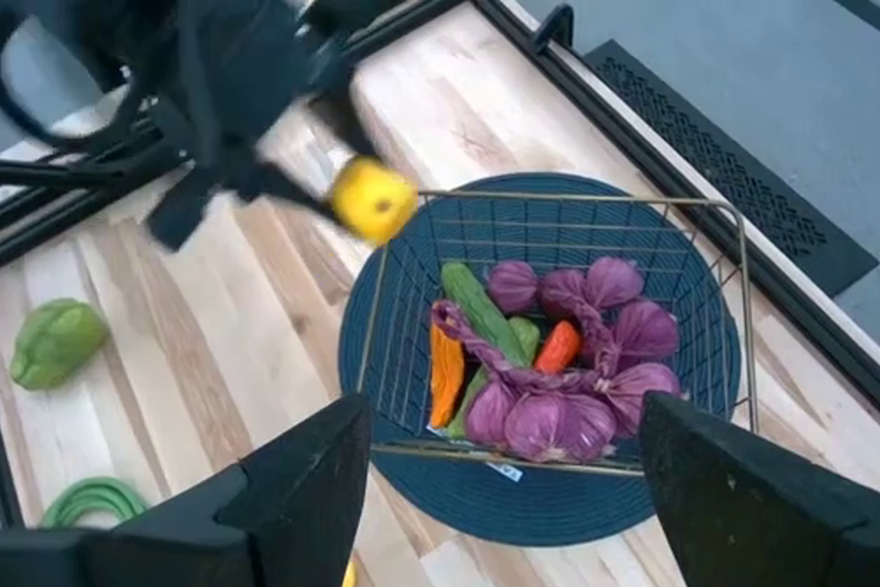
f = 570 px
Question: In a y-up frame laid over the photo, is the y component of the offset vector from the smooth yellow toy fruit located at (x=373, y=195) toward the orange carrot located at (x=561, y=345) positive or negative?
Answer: negative

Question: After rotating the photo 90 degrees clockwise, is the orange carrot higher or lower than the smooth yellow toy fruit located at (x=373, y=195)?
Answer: lower

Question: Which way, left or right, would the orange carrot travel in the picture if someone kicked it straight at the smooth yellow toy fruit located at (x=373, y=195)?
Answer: left

